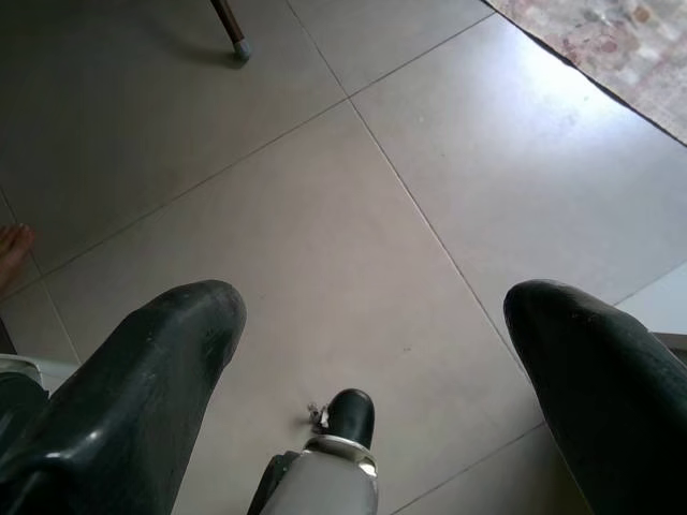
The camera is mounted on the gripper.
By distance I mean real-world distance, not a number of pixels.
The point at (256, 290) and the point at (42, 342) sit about thirty-nine centimetres from each other.
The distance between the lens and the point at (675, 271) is sixty-four centimetres.
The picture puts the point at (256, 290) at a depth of sixty-nine centimetres.
